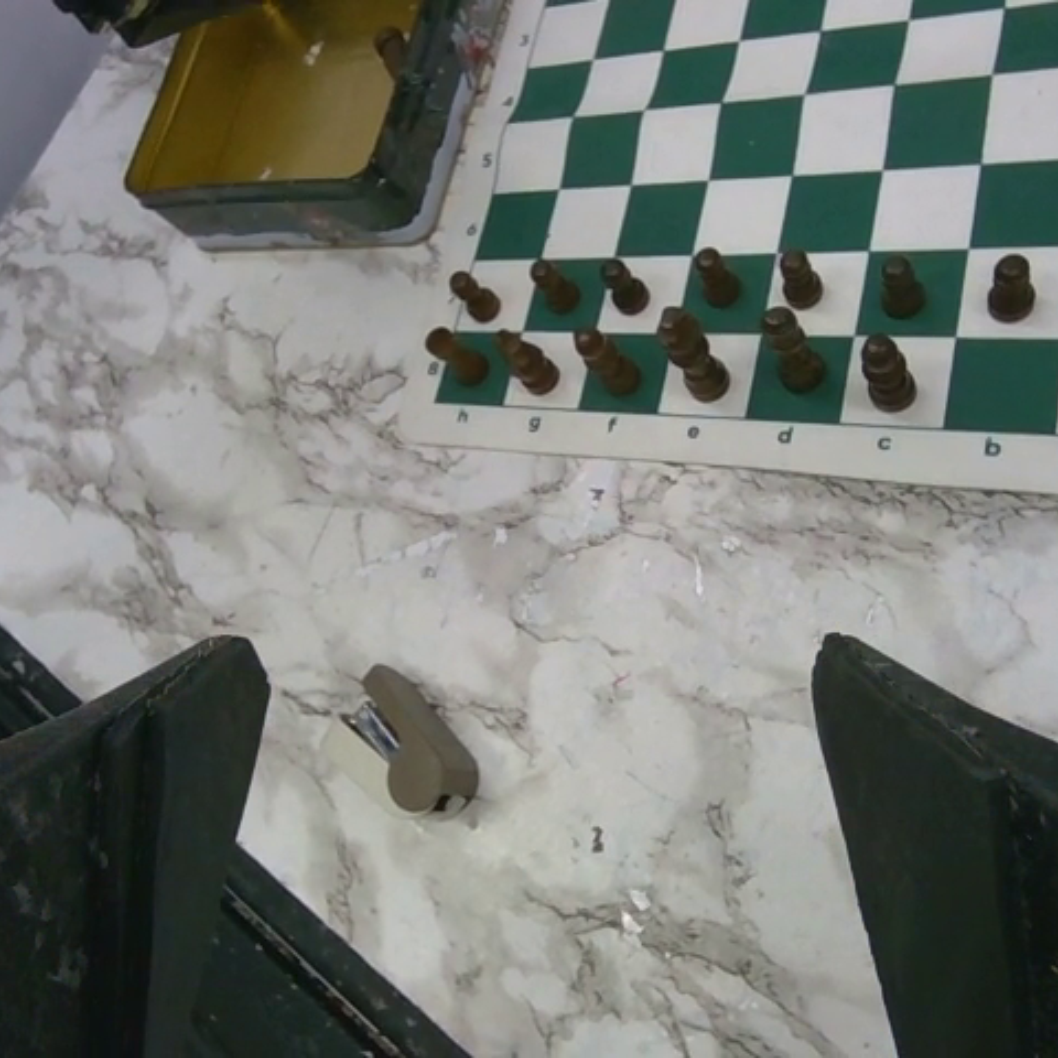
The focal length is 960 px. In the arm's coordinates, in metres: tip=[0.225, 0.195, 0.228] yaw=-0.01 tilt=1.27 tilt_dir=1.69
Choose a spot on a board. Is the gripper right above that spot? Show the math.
Board: at (955, 133)
Going straight down, the gripper lands at: (803, 791)
Error right in the picture ≈ 0.087 m
Error up in the picture ≈ 0.247 m
Picture right, in the arm's axes = (cos(yaw), sin(yaw)) = (cos(-0.01), sin(-0.01)) = (1.000, -0.010)
Picture up, in the arm's axes = (-sin(yaw), cos(yaw)) = (0.010, 1.000)
Move = error right · picture right + error up · picture up = 0.087 · (1.000, -0.010) + 0.247 · (0.010, 1.000) = (0.089, 0.246) m
Goal = tip + move = (0.225, 0.195) + (0.089, 0.246) = (0.314, 0.441) m
Length of the move = √(0.089² + 0.246²) = 0.262 m
Lined up (within 0.02 m)? 0.262 ≥ 0.02, so no
